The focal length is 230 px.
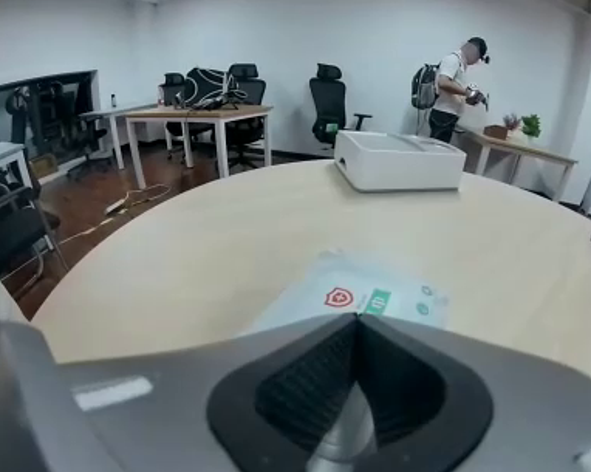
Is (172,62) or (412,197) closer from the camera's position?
(412,197)

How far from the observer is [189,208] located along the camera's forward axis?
14.49 inches

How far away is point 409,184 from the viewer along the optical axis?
15.57 inches

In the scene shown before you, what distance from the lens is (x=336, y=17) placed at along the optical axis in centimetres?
190.6

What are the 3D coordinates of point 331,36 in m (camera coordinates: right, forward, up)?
(0.287, 2.040, 2.207)

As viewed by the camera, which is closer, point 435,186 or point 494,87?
point 435,186

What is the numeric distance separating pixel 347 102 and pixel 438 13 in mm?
1453

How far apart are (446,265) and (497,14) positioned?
3.072 meters

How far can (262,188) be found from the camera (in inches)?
16.82

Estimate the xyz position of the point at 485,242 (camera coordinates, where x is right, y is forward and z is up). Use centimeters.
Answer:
(26.9, 26.7, -1.7)

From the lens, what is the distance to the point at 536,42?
3.605ft

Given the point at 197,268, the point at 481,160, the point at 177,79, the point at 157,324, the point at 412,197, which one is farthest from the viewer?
the point at 177,79

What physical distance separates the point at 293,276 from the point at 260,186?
241 mm

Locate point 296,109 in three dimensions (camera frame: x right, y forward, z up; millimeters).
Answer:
(-46, 2672, 1557)

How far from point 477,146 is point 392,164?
8.707ft

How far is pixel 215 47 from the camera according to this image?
2.593 meters

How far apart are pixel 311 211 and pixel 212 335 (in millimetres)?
221

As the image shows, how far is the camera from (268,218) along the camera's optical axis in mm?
337

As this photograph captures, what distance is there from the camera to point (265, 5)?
2.091 metres

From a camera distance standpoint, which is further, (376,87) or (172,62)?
(172,62)

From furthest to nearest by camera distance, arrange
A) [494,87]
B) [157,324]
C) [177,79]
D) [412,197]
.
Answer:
[177,79], [494,87], [412,197], [157,324]

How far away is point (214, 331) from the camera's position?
0.192m

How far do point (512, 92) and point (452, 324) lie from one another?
3.014m
